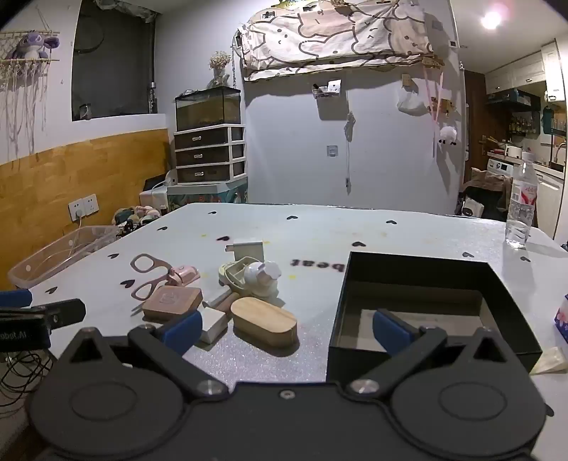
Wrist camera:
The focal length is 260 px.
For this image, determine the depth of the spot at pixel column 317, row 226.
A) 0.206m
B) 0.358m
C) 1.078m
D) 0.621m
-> D
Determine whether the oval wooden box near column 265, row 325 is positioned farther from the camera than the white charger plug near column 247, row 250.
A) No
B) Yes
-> A
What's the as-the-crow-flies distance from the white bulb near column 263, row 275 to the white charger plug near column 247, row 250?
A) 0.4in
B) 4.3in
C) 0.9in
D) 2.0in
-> B
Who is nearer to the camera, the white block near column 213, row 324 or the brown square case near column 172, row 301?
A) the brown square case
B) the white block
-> B
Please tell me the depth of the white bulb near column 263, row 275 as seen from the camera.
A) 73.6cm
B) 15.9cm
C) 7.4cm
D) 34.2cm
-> D
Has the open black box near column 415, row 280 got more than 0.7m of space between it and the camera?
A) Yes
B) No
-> B
